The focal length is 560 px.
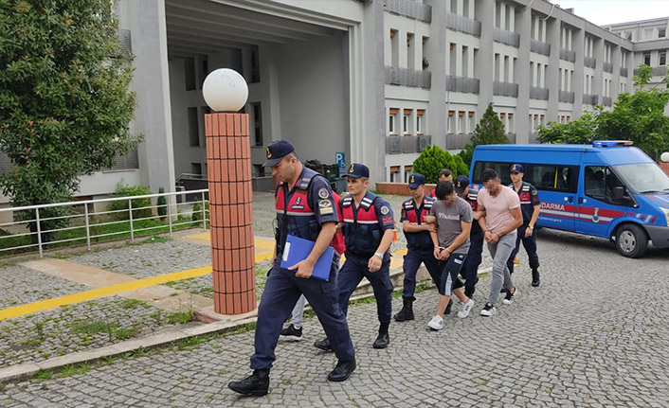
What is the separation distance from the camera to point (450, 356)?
17.8 ft

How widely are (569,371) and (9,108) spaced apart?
396 inches

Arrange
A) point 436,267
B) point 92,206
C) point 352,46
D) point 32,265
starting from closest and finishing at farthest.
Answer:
point 436,267 → point 32,265 → point 92,206 → point 352,46

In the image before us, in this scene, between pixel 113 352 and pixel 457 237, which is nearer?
pixel 113 352

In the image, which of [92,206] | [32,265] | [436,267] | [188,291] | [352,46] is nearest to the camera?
[436,267]

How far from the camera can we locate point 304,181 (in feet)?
15.0

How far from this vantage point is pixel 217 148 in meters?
6.35

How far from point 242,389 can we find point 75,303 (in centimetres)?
390

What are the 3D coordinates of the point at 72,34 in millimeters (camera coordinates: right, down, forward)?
(-4917, -3183, 10547)

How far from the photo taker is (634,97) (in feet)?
83.5

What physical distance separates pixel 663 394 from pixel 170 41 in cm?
2563

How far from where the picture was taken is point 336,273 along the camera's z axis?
4742 millimetres

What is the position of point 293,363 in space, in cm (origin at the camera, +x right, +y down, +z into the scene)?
(-38, 148, 521)

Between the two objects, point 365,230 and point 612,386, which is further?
point 365,230

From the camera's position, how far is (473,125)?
32844 millimetres

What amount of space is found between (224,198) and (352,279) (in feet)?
5.99

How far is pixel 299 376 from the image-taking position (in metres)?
4.89

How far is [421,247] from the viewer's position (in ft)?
21.7

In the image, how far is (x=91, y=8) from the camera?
11.1 meters

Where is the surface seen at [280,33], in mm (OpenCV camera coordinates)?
(-2355, -7502, 24719)

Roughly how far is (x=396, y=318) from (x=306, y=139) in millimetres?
21242

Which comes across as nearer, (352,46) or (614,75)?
(352,46)

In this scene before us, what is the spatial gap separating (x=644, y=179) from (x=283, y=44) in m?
19.5
